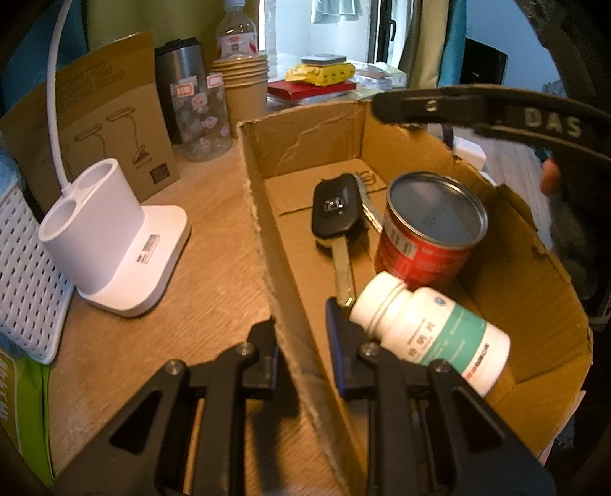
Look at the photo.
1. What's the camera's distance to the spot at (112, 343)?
About 11.1 cm
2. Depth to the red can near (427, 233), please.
About 9.0 cm
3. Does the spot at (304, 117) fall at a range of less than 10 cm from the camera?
No
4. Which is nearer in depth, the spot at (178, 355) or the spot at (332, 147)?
The spot at (178, 355)
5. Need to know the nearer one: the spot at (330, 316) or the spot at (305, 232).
The spot at (330, 316)
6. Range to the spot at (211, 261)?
About 15.9 cm
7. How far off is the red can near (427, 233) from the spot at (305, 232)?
About 9.6 cm
